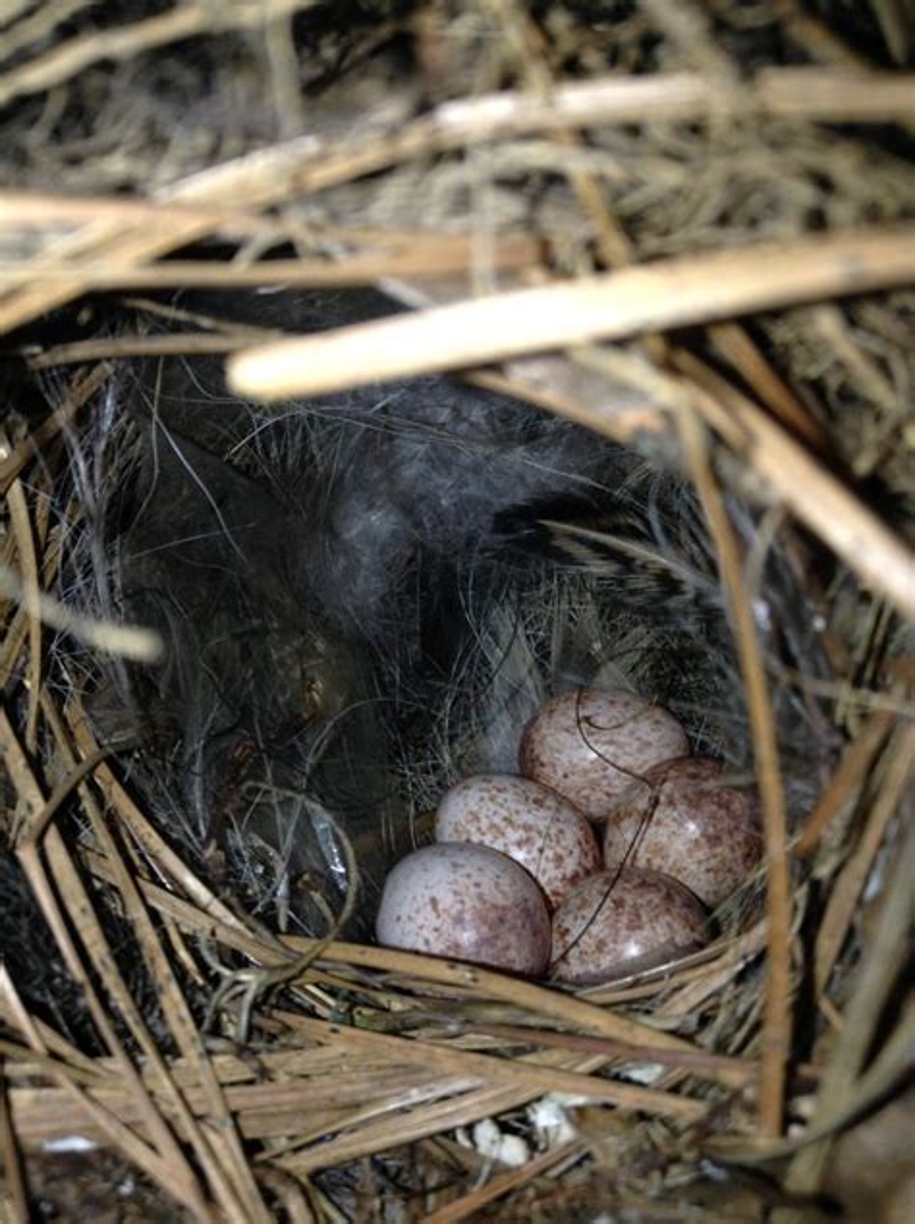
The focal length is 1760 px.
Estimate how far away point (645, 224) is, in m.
0.12
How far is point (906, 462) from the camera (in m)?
0.13
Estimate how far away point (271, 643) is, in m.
0.19
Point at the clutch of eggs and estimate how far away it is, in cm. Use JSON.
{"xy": [562, 856], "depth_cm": 18.4}
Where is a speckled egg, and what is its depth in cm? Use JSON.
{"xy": [466, 908], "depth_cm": 17.1}
